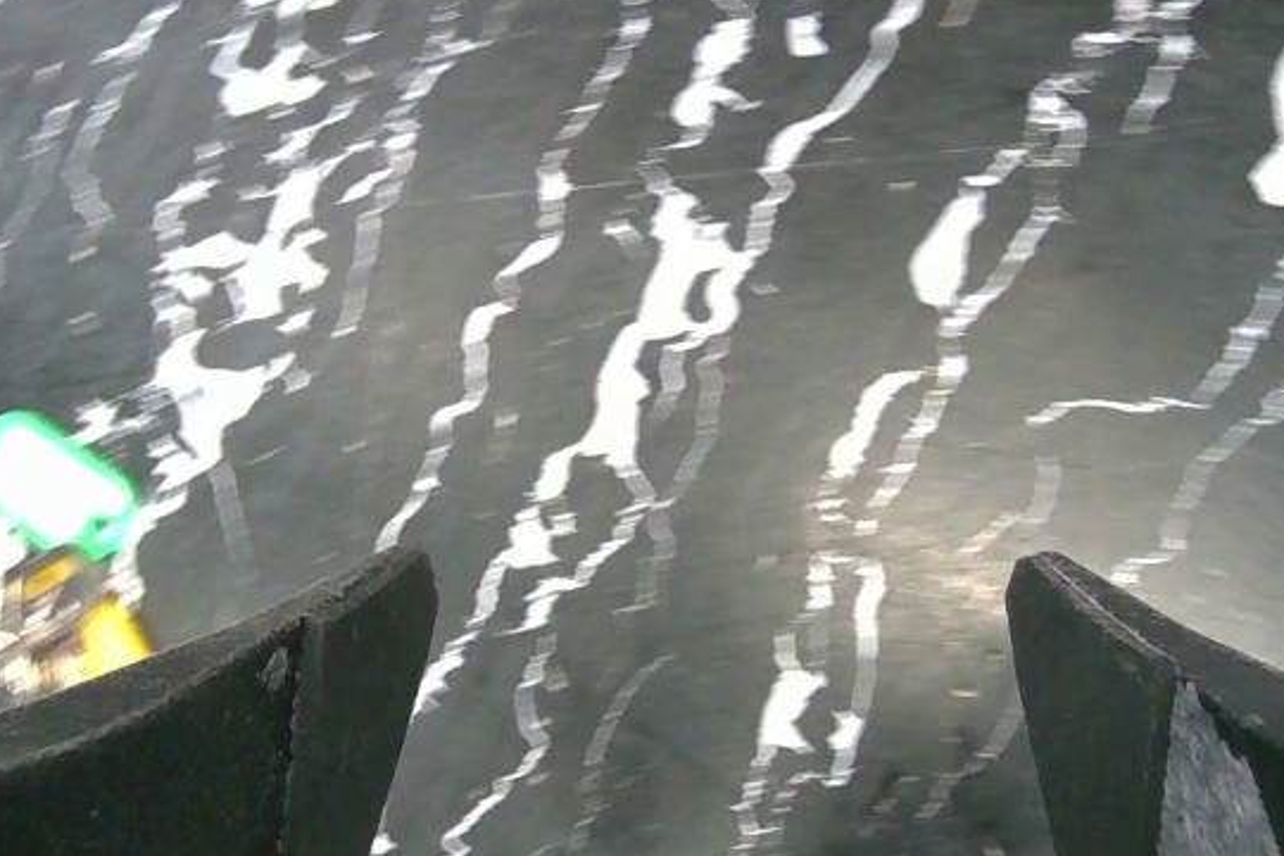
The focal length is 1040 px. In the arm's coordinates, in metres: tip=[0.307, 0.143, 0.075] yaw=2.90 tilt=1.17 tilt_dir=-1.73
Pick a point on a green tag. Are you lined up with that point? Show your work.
Green tag: at (36, 481)
Where the gripper would land if it went straight down: (784, 623)
Offset right in the picture: about -0.183 m
Offset up in the picture: about 0.038 m
Picture right, in the arm's axes = (cos(yaw), sin(yaw)) = (cos(2.90), sin(2.90)) = (-0.971, 0.239)
Picture up, in the arm's axes = (-sin(yaw), cos(yaw)) = (-0.239, -0.971)
Move = offset right * picture right + offset up * picture up = -0.183 * (-0.971, 0.239) + 0.038 * (-0.239, -0.971) = (0.169, -0.081) m
Target = tip + move = (0.307, 0.143) + (0.169, -0.081) = (0.476, 0.062) m
Distance to move = sqrt(0.169^2 + (-0.081)^2) = 0.187 m
Lined up (within 0.02 m)? 0.187 >= 0.02, so no
